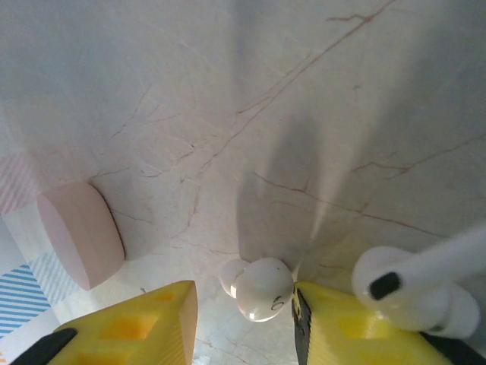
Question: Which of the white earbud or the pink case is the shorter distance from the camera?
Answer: the white earbud

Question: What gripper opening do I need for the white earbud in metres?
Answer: 0.017 m

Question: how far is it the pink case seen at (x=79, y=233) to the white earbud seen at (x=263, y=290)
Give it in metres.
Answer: 0.107 m

